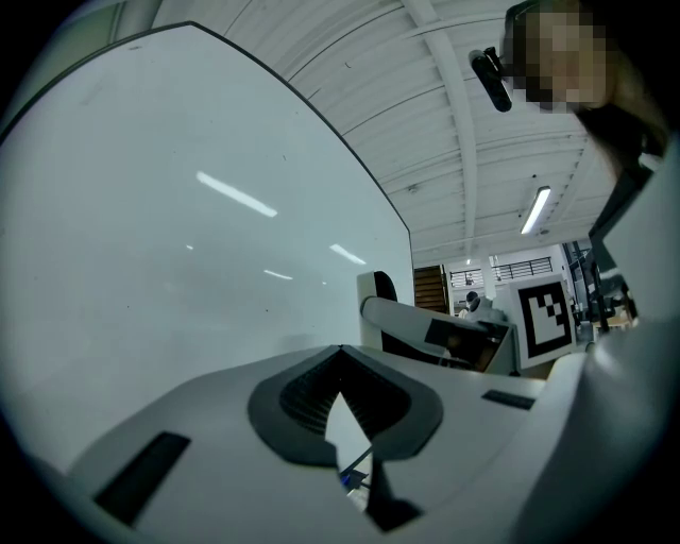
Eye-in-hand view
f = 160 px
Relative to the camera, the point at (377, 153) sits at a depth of 1.43 m.
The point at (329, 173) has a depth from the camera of 0.33 m.
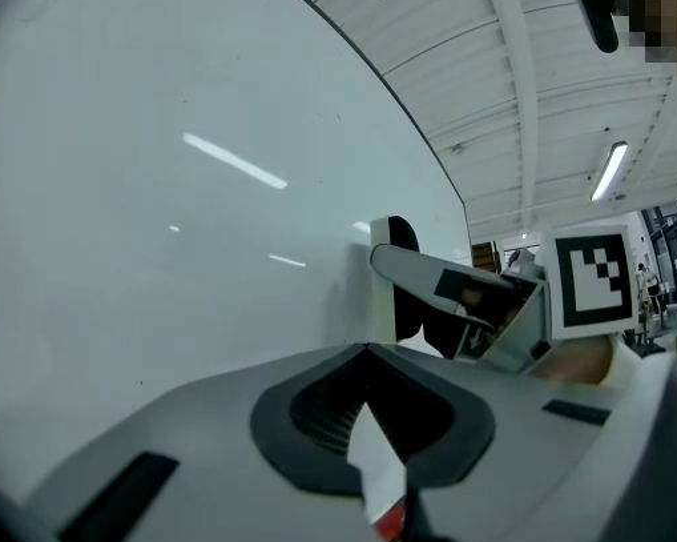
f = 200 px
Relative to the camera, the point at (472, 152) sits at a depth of 1.57 m.
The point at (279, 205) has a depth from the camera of 0.14 m.
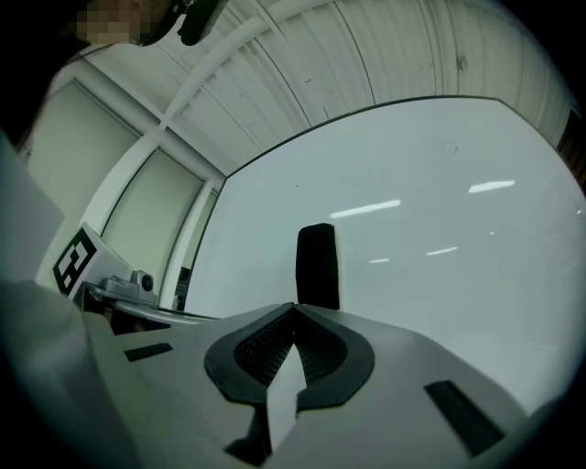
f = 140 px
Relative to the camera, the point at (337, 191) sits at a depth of 0.23 m.
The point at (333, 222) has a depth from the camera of 0.20 m.
